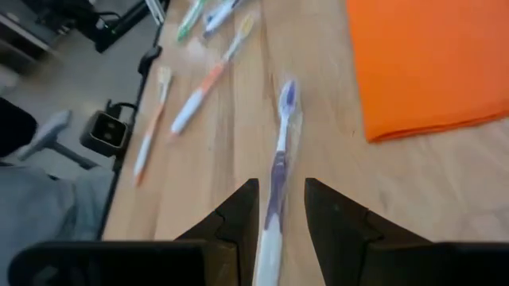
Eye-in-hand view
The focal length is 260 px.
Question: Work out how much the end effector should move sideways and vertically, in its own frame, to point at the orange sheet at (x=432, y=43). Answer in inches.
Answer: It's 4.4 in to the right and 2.3 in up.

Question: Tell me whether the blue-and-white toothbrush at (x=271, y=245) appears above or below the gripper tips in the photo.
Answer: In the photo, the blue-and-white toothbrush at (x=271, y=245) is below the gripper tips.

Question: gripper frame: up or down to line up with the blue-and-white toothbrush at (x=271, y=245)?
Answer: Go down.

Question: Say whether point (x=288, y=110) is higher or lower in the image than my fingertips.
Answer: In the image, point (x=288, y=110) appears higher than the fingertips.

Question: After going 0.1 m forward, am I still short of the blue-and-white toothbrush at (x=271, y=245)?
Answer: No

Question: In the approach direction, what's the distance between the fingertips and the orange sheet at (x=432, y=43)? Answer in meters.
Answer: 0.093 m ahead.

